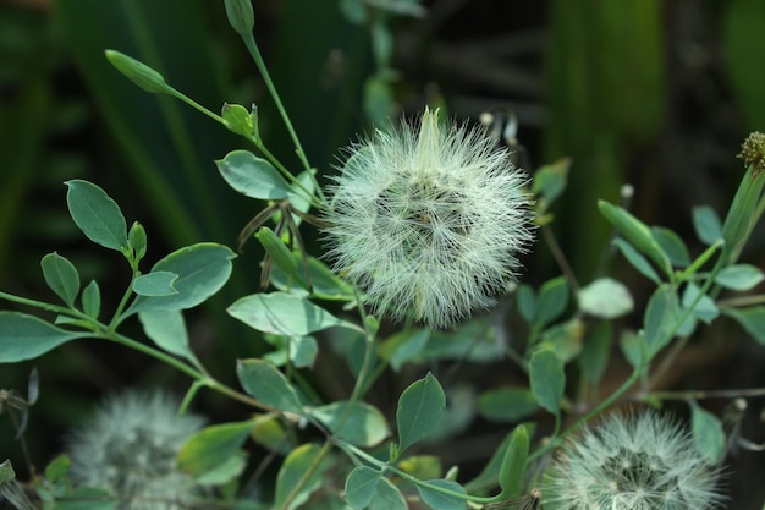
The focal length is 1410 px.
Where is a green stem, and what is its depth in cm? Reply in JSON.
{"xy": [279, 105], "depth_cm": 29.8}
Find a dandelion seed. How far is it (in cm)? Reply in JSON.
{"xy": [428, 221], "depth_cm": 29.8}
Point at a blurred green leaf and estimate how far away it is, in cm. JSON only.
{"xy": [191, 278], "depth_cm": 29.8}
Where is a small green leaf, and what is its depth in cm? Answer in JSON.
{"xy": [284, 314], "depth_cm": 30.6}
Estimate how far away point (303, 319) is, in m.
0.308
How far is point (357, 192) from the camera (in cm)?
29.7
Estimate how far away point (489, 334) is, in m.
0.380
